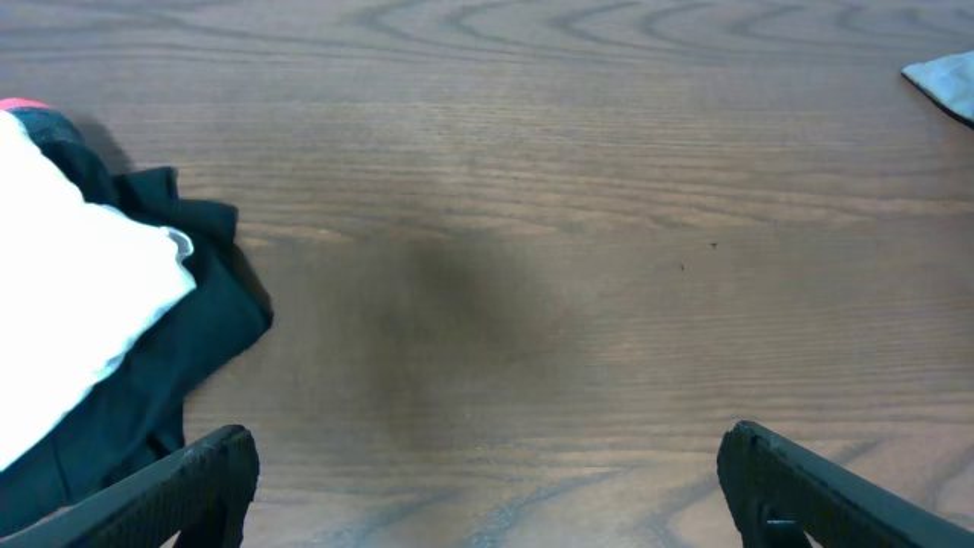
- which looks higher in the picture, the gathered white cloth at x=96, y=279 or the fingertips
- the gathered white cloth at x=96, y=279
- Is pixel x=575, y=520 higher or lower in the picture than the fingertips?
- lower
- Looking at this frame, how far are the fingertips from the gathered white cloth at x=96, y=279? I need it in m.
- around 0.26 m
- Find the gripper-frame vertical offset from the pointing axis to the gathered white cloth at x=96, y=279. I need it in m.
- down by 0.04 m
